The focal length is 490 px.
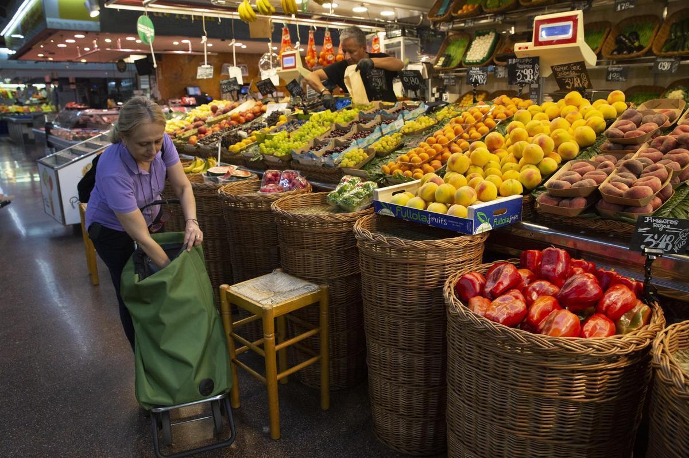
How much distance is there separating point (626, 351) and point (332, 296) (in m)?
1.44

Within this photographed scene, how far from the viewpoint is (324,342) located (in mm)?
2381

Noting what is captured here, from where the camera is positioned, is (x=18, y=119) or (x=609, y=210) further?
(x=18, y=119)

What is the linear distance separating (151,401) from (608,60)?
15.8 feet

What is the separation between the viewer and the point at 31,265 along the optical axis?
15.8 ft

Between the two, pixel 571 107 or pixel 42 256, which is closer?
pixel 571 107

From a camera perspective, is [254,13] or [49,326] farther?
[254,13]

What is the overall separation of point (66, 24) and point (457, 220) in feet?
41.8

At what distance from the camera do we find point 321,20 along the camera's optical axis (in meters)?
7.57

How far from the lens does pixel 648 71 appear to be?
4.76 m

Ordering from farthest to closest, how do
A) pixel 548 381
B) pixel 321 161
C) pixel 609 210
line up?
1. pixel 321 161
2. pixel 609 210
3. pixel 548 381

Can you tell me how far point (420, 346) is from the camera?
198 cm

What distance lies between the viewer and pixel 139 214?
7.05 ft

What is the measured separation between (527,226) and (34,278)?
4.35 meters

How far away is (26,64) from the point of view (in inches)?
966

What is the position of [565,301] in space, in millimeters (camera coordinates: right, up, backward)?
(709, -232, -1566)

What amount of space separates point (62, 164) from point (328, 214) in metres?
4.33

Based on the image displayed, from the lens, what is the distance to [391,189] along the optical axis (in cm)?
236

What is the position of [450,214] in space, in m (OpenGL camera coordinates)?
(0.43, 0.06, -1.96)

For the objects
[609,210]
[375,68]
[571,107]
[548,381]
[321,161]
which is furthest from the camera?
[375,68]

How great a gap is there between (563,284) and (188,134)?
4.64 metres

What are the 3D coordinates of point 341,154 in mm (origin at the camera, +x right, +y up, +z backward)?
(-20, 478, -3160)

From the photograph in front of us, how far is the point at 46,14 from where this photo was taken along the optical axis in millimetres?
11344
